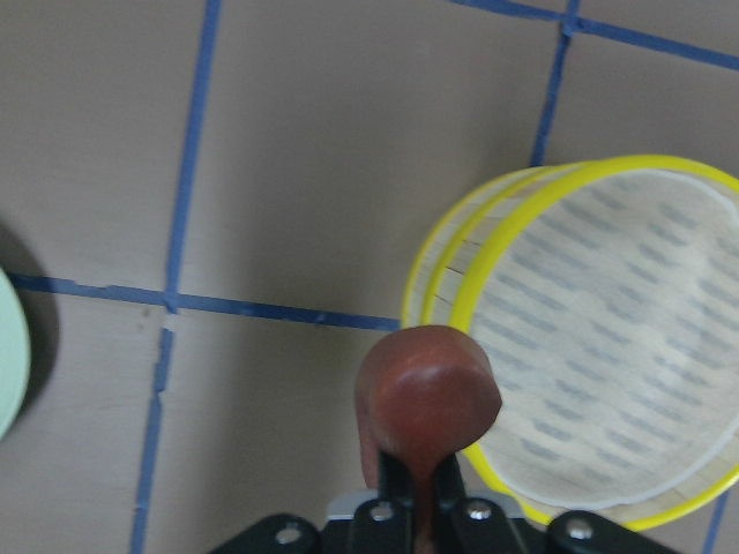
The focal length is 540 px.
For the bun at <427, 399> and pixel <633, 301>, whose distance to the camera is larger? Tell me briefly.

I think pixel <633, 301>.

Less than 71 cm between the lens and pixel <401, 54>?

yes

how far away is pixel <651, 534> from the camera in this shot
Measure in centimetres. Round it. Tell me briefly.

About 47 cm from the camera.

